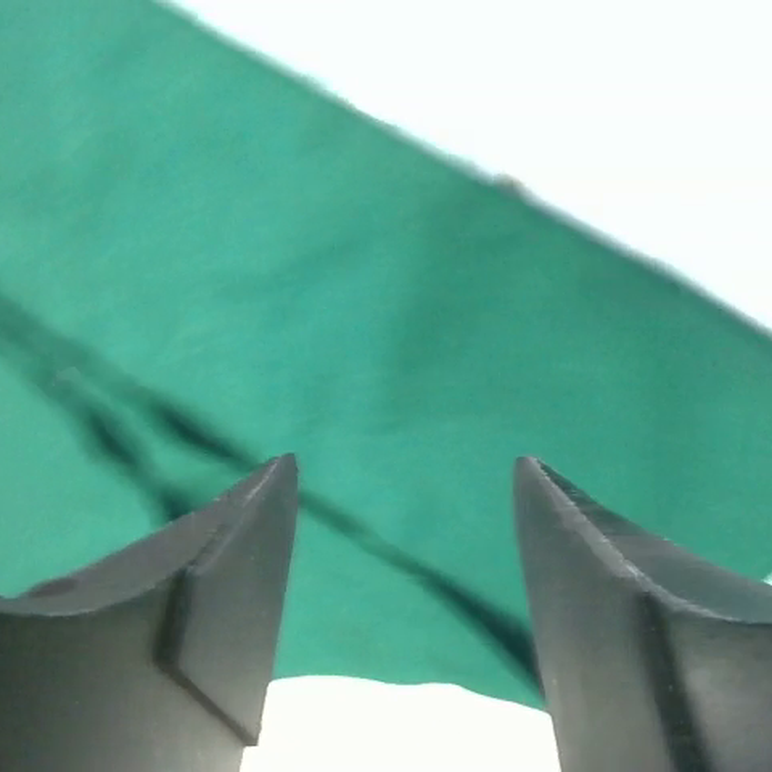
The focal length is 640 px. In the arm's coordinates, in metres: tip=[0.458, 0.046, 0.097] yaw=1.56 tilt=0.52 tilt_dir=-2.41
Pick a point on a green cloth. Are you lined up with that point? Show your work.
Green cloth: pixel (216, 264)
Where the gripper would land: (498, 335)
Offset right in the image: about -0.113 m
Offset up in the image: about 0.015 m
Image right, in the arm's axes = (cos(yaw), sin(yaw)) = (cos(1.56), sin(1.56)) = (0.011, 1.000)
Image up, in the arm's axes = (-sin(yaw), cos(yaw)) = (-1.000, 0.011)
Move = offset right * image right + offset up * image up = -0.113 * (0.011, 1.000) + 0.015 * (-1.000, 0.011) = (-0.016, -0.113) m
Target = tip + move = (0.458, 0.046) + (-0.016, -0.113) = (0.442, -0.067) m
Length of the move = sqrt((-0.016)^2 + (-0.113)^2) = 0.114 m
Lined up (within 0.02 m)? 0.114 >= 0.02, so no
